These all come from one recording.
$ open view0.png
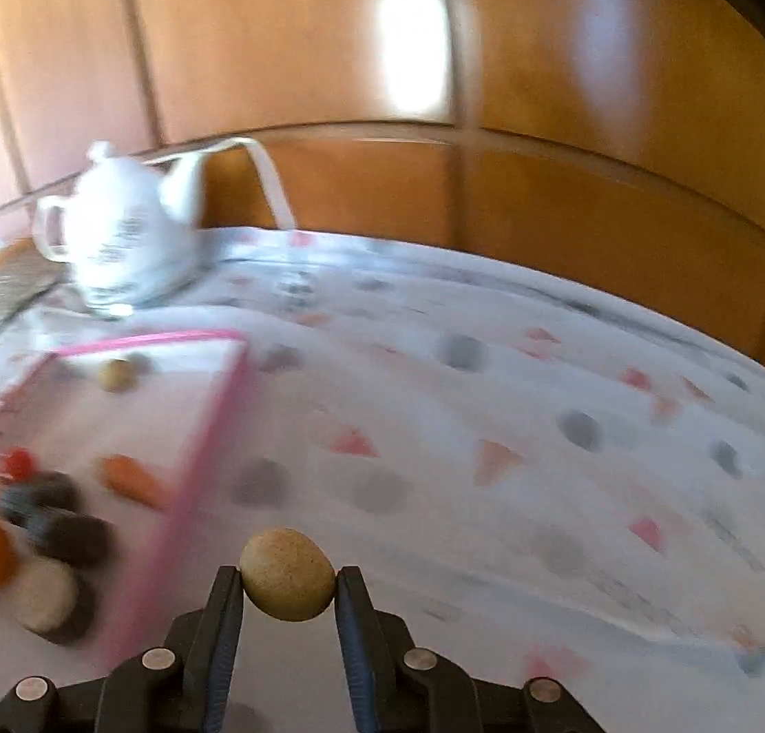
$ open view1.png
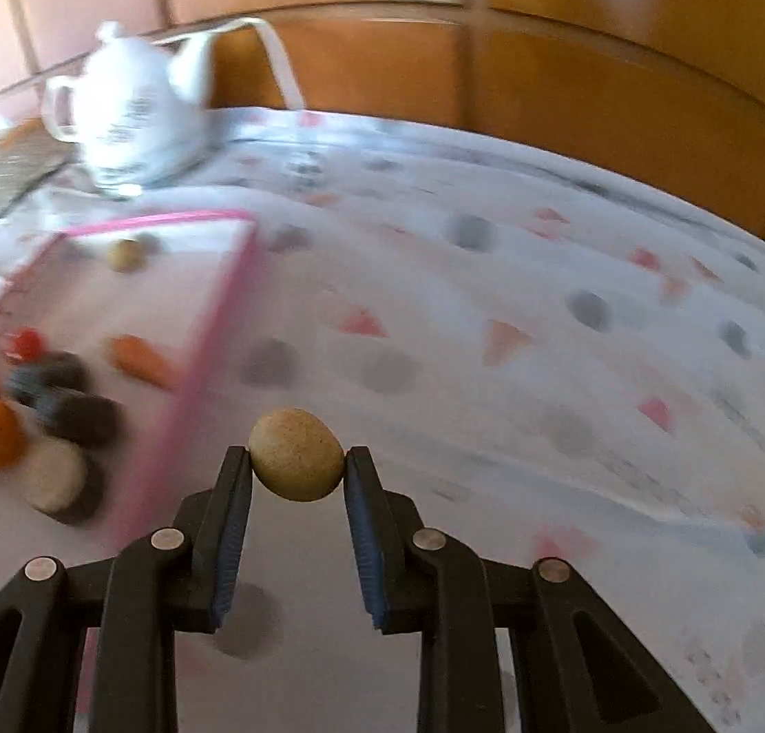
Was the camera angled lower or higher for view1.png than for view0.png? lower
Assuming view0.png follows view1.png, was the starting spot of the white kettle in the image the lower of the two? no
